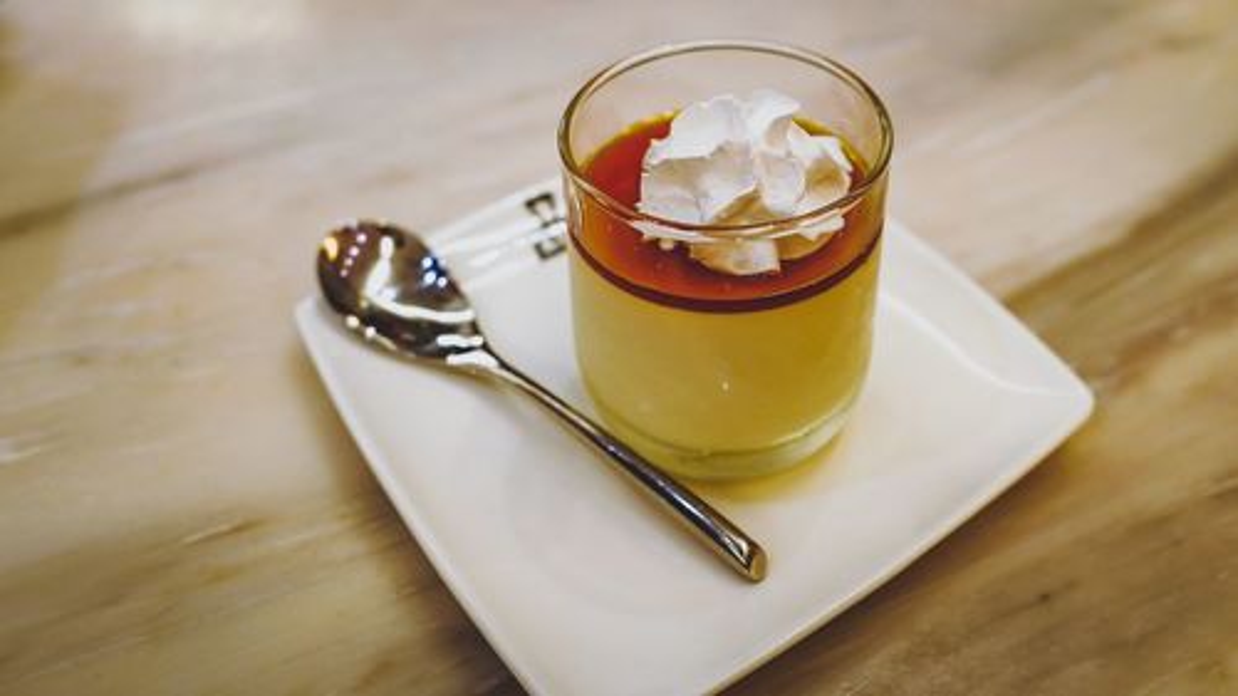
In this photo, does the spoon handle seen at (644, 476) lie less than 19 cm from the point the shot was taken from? nope
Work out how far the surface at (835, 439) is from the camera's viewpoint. That's 40.5 cm.
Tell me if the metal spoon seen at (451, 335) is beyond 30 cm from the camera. yep
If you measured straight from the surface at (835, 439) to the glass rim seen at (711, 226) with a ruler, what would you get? 8.1 cm or so.
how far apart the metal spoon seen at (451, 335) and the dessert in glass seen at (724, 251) About 9.8 cm, straight-line.
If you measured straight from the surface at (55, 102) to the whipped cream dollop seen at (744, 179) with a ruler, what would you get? My estimate is 26.8 cm.
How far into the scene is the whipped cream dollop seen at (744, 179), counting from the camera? 36.0 cm, roughly.
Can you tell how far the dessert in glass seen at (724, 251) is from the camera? The depth is 35.5 cm.
